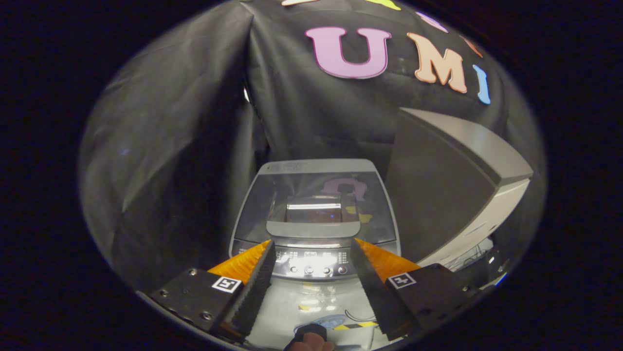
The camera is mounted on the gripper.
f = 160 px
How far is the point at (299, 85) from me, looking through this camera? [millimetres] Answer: It's 357 millimetres away.
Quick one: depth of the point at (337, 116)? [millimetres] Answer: Around 410 millimetres.
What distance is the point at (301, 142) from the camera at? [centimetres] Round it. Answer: About 46 centimetres from the camera.
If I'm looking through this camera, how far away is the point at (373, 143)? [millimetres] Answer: Close to 453 millimetres.
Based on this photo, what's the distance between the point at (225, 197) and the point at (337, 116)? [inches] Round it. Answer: Best guess: 16 inches.
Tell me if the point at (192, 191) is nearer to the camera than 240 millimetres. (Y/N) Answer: N
